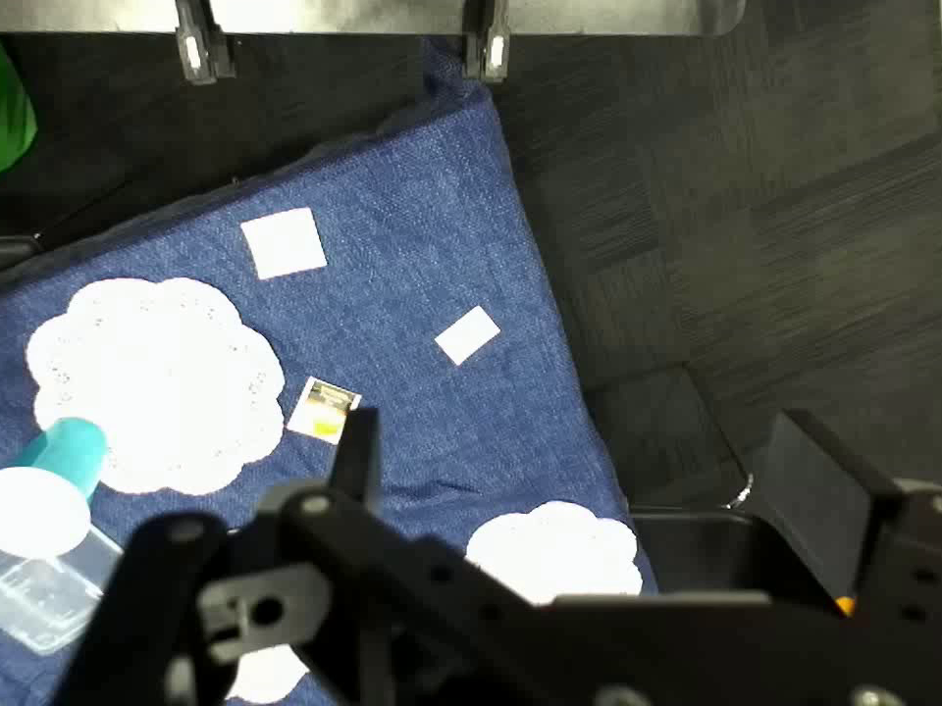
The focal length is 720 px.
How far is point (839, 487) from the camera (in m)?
0.13
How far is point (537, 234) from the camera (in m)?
1.56
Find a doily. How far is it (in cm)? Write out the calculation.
Location: (149, 364)
Edges: (39, 386), (282, 386)
Span in the image = 282 - 39 = 243 px
Real span ≈ 23.4 cm
Distance = focal length * real span / span in the image = 720 * 23.4 / 243 = 69.3 cm
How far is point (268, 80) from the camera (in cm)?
132.5
